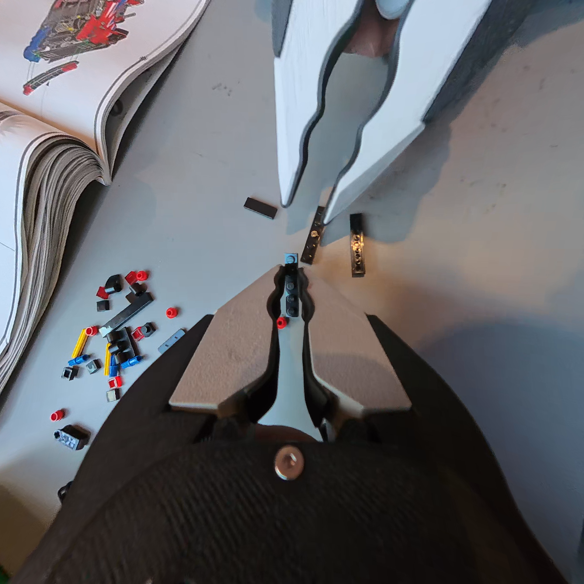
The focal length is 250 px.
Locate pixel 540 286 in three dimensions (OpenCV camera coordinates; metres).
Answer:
(0.144, -0.003, 0.142)

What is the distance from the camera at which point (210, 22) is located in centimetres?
20.1

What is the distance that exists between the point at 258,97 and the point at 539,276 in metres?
0.224

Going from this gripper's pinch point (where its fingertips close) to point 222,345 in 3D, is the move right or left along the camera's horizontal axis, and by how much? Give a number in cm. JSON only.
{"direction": "left", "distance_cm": 2.3}

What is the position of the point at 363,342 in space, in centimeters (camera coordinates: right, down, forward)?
(2.4, 1.7, 8.3)

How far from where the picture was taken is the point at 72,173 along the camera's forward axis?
0.573 ft

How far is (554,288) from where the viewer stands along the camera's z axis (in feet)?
0.462

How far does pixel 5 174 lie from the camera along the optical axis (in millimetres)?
156

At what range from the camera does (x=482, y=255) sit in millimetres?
149

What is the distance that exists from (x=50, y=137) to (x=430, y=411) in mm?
249

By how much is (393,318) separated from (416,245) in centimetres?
4.9

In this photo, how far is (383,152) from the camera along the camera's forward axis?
0.373 feet

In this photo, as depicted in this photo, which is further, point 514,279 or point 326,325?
point 514,279

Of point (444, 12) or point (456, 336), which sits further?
point (456, 336)

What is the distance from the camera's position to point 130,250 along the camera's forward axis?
192 mm

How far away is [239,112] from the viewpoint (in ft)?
0.617

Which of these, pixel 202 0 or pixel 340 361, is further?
pixel 202 0

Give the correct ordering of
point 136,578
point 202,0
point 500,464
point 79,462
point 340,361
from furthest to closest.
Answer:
point 202,0, point 79,462, point 500,464, point 340,361, point 136,578

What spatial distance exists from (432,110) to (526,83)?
0.386ft

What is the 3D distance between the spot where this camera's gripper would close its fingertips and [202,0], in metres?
0.242

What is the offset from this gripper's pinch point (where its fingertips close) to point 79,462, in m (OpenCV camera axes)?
(-0.157, 0.141, 0.029)

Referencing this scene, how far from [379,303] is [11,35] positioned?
1.202 ft

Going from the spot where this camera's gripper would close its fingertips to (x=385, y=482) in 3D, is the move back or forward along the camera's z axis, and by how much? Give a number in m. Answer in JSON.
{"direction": "back", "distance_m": 0.105}

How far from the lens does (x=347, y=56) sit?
0.177 metres

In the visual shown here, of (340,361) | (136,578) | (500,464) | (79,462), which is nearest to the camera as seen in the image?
(136,578)

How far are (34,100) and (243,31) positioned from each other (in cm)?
17.2

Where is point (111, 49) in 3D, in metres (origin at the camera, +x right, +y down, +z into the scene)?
(-0.140, -0.189, 0.191)
